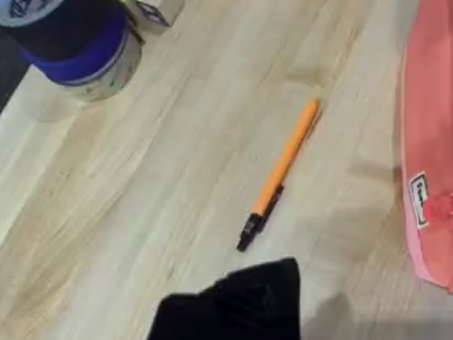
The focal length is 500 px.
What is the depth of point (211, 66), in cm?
47.2
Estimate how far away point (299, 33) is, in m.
0.460
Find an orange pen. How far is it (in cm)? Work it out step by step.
Position in the image: (280, 170)
Endpoints: (240, 251), (318, 100)
Size in the image = √((318 - 240)² + (251 - 100)²) = 170 px
Physical size ≈ 14.6 cm
Distance = focal length × physical size / size in the image = 500 × 14.6 / 170 = 42.9 cm
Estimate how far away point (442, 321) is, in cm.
36.8
